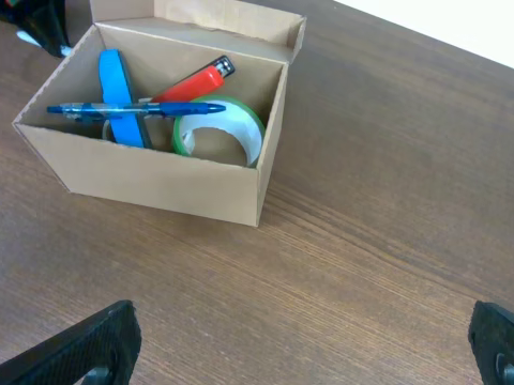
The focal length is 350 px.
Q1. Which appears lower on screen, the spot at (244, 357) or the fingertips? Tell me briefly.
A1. The spot at (244, 357) is lower in the 2D image.

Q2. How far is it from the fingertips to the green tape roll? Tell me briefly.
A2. 30.1 cm away.

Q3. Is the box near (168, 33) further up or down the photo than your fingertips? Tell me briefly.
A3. The box near (168, 33) is further up in the photo.

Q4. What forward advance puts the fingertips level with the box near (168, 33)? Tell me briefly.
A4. Estimated 31.1 cm.

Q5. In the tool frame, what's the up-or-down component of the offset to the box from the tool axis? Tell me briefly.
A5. Shift 7.1 cm up to line up.

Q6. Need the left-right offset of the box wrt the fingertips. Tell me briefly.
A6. For the box: 14.2 cm to the left.

